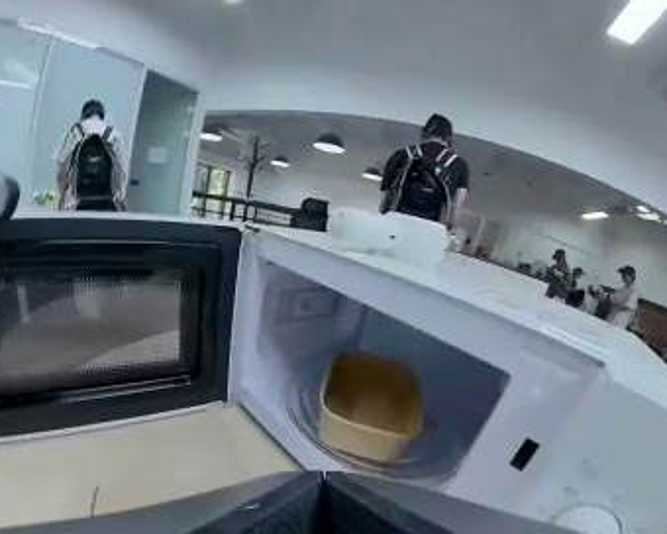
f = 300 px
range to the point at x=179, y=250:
29.6 cm
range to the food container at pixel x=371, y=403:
38.3 cm
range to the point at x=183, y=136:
370.3 cm
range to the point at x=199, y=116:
374.6 cm
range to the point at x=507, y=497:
13.9 cm
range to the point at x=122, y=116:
278.8 cm
